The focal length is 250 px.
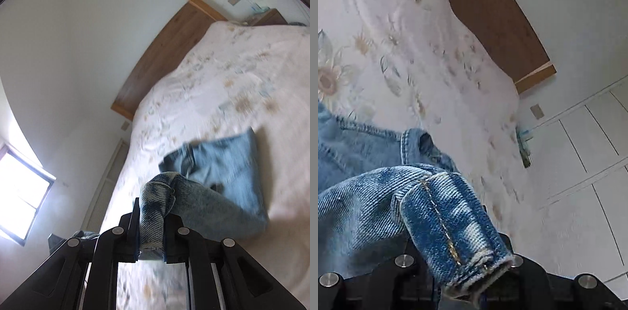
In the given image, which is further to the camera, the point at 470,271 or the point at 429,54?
the point at 429,54

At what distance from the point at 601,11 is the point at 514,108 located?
1170 mm

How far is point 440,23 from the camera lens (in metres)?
1.079

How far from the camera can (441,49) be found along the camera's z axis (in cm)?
105.3

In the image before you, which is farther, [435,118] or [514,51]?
[514,51]

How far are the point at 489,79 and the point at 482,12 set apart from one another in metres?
0.560

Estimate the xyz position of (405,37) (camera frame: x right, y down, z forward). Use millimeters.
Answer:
(-234, -412, 767)

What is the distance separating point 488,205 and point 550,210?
1302mm

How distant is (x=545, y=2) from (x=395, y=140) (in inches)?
66.47

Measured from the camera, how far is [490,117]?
1.255 meters

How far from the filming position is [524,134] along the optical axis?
7.855 ft

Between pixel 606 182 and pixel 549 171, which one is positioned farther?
pixel 549 171

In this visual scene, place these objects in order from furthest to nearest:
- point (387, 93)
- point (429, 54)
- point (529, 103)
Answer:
point (529, 103) → point (429, 54) → point (387, 93)

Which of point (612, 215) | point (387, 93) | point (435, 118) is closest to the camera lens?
point (387, 93)

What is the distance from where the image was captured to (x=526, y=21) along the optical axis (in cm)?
160.8

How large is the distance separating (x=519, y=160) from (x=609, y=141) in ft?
3.421

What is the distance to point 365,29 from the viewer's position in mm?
563

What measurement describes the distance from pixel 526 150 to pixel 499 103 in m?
0.886

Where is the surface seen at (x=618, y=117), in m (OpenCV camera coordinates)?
(1.328, -0.325, 1.934)

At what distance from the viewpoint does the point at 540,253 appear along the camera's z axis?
0.975m

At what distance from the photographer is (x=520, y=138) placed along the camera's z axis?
228.7 centimetres

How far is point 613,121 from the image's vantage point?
76.44 inches

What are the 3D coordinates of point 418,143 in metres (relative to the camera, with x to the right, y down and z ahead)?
(-0.109, -0.023, 0.484)
